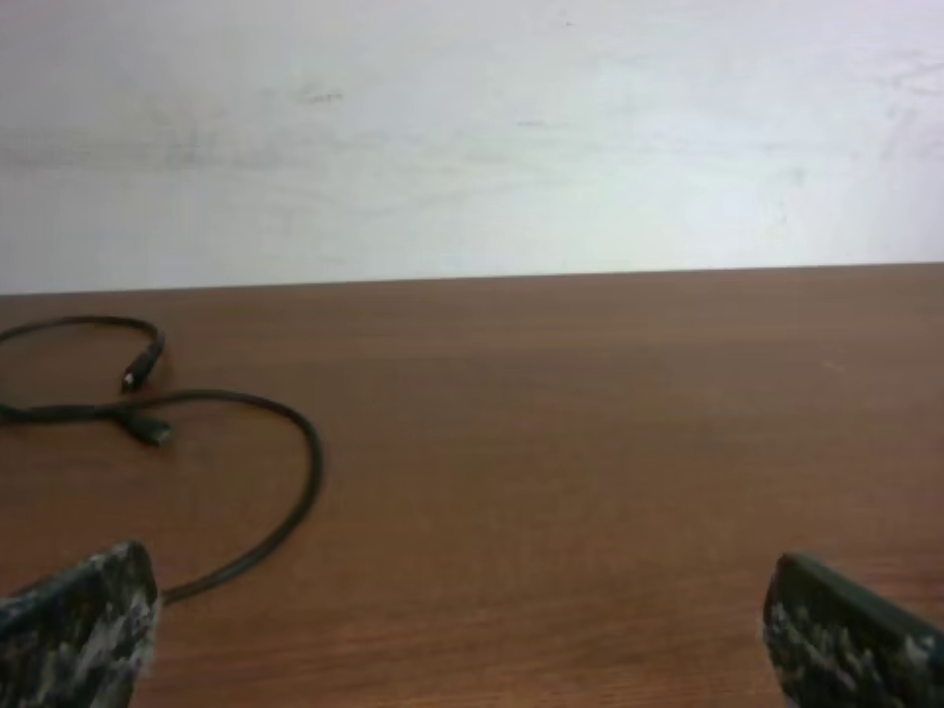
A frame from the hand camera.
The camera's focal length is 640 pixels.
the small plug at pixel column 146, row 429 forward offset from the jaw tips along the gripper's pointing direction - 10.6 inches
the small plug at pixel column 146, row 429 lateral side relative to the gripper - left
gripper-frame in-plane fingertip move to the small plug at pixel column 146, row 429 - left by 8.1 inches, down by 5.8 inches
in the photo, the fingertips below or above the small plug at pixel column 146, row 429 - below
